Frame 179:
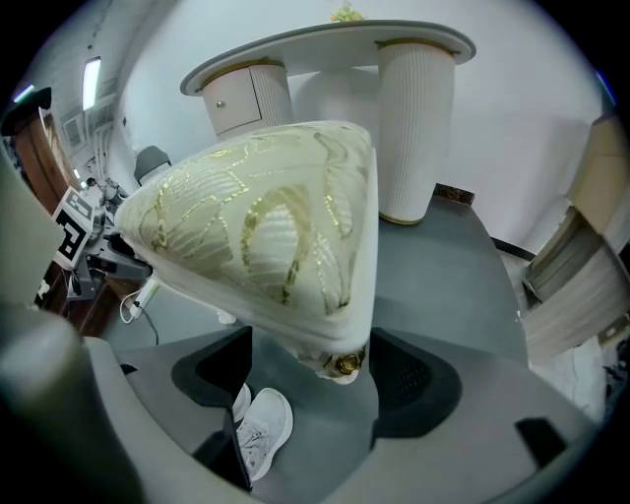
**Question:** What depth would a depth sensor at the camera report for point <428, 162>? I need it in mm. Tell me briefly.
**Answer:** About 412 millimeters from the camera.

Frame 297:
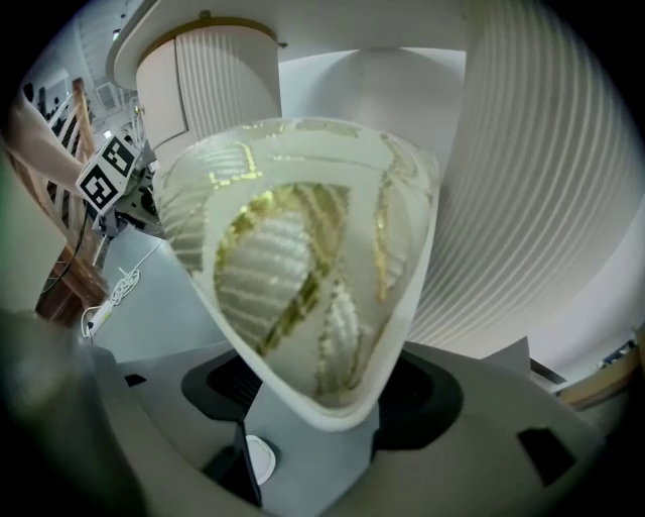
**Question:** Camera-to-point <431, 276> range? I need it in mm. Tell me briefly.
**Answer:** 398 millimeters or so.

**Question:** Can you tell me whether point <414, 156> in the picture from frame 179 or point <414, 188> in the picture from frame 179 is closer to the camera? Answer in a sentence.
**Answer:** Point <414, 156> in the picture from frame 179 is nearer.

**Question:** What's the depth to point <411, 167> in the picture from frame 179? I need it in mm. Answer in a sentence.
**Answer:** The depth is 445 millimeters.

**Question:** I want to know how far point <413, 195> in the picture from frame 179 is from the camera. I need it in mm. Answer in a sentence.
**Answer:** Its depth is about 524 millimeters.

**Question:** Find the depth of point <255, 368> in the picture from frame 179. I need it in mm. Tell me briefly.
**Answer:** 340 millimeters or so.

